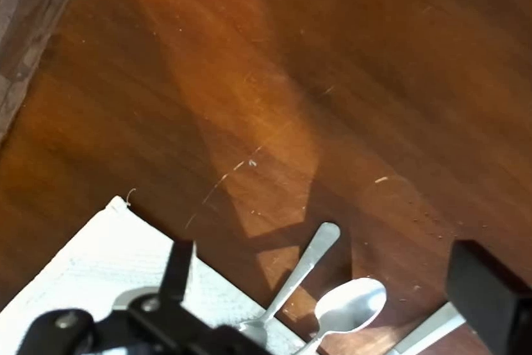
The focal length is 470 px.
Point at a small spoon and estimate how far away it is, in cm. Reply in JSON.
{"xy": [350, 305], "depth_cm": 30.6}
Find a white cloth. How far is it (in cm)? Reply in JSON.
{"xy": [111, 260], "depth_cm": 32.0}
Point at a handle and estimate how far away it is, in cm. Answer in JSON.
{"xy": [327, 235], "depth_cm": 29.3}
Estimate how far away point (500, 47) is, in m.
0.238
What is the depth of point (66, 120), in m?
0.288
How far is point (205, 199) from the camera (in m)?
0.296
